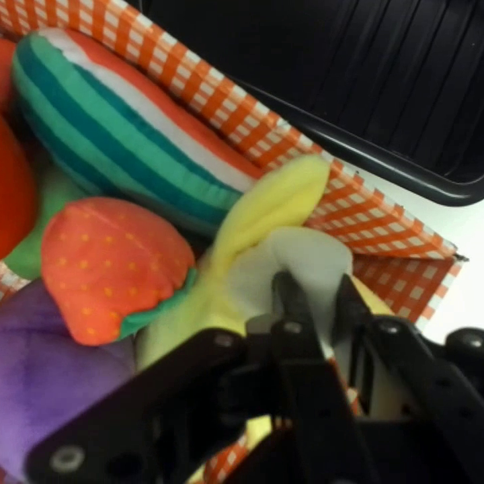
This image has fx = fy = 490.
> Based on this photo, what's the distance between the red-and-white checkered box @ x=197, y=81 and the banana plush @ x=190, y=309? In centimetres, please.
8.7 cm
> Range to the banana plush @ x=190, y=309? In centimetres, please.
18.2 cm
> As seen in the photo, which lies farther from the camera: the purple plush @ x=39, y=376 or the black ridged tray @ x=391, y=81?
The black ridged tray
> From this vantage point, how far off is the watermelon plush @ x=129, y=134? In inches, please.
7.1 in
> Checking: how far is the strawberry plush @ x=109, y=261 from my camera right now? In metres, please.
0.169 m
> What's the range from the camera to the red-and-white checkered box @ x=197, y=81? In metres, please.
0.188 m
